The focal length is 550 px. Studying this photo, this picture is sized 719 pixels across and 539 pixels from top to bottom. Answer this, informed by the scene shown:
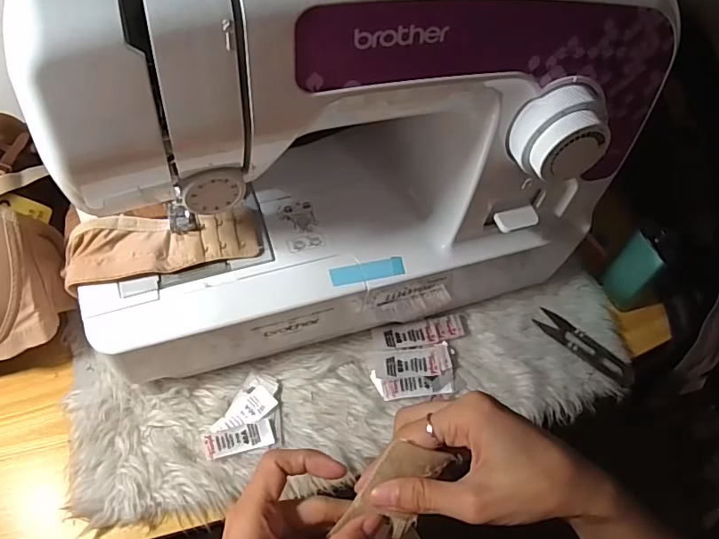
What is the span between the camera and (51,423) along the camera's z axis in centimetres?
35.1

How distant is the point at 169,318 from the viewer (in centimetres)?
31.0

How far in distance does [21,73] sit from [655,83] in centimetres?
32.4

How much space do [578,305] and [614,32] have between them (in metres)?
0.267

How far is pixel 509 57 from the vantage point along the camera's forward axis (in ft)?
0.769

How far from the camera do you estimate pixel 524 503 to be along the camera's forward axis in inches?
9.51

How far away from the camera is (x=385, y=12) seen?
197 mm

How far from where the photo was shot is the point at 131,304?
0.312m

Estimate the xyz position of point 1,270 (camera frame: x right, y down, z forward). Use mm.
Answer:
(-229, -3, 297)

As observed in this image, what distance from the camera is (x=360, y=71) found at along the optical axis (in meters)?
0.213

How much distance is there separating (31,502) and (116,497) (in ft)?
0.234

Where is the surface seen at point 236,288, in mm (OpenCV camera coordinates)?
(-74, 11, 325)

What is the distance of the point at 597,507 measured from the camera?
0.244 meters

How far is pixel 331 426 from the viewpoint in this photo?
37.0 centimetres

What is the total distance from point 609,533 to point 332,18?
0.289 m

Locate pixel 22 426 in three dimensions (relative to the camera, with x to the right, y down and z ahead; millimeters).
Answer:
(-253, 116, 344)
